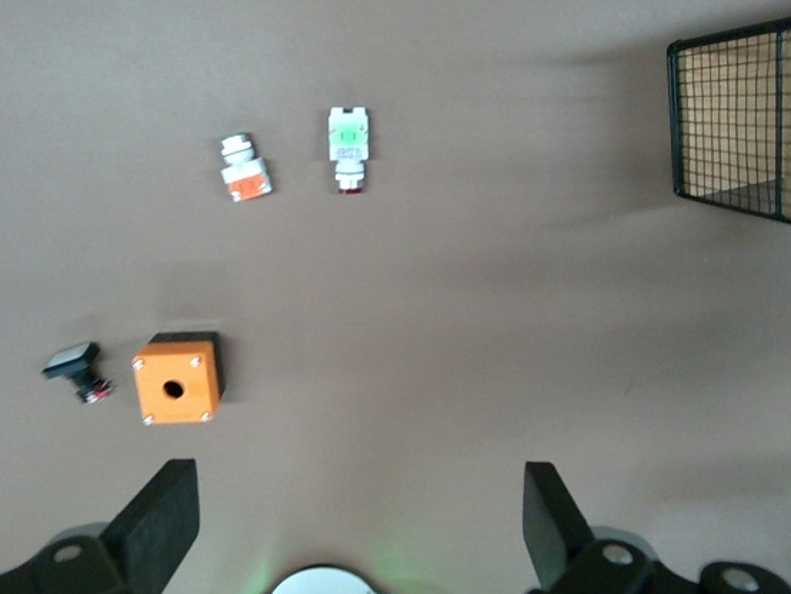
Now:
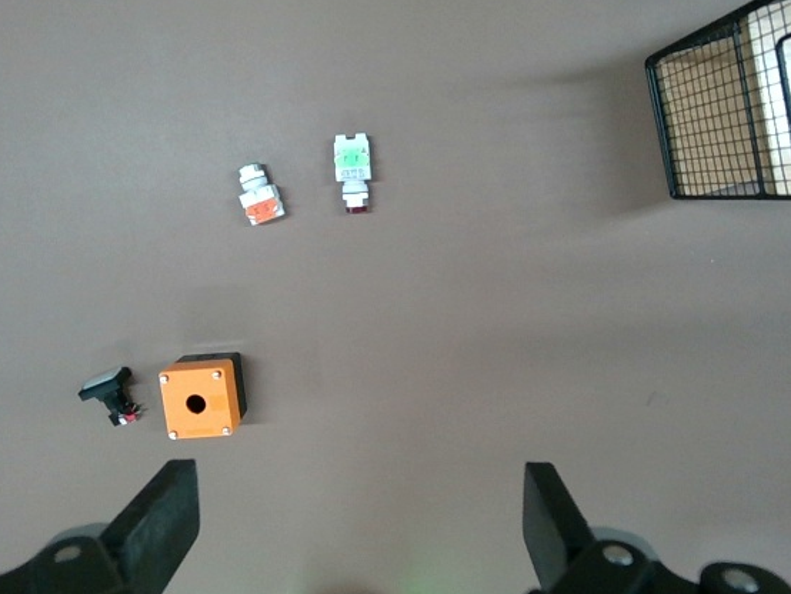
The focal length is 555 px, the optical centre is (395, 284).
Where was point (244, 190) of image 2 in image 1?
[228, 163]
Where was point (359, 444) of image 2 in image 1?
[340, 424]
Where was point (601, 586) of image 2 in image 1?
on the gripper
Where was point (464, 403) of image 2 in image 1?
[449, 388]
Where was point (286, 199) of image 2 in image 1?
[273, 173]
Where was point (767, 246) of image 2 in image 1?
[759, 247]
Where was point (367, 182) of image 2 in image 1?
[364, 161]
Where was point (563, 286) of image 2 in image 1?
[557, 277]
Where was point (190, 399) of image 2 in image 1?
[167, 384]
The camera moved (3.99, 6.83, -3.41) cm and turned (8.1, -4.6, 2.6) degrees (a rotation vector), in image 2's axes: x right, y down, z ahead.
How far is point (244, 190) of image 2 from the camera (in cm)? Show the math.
Same point in image 1: (228, 163)
Lens distortion: small
Without the rotation = (228, 163) rotated by (-8.1, 4.6, -2.6) degrees = (275, 251)
Parallax in y = 251 - 190 = 61 px
Pixels from centre = 251 - 284 = -33 px
Depth = (focal length * move down - pixels from centre * move ahead) / parallax = (555 * 6.83 - (-33) * (-3.41)) / 61 = (3790.65 - 112.53) / 61 = 3678.12 / 61 = 60.3 cm
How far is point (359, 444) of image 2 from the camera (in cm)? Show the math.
Same point in image 1: (340, 424)
Lens distortion: small
Without the rotation = (340, 424) rotated by (-8.1, 4.6, -2.6) degrees = (392, 512)
Parallax in y = 512 - 444 = 68 px
Pixels from centre = 512 - 284 = 228 px
Depth = (focal length * move down - pixels from centre * move ahead) / parallax = (555 * 6.83 - 228 * (-3.41)) / 68 = (3790.65 - (-777.48)) / 68 = 4568.13 / 68 = 67.2 cm
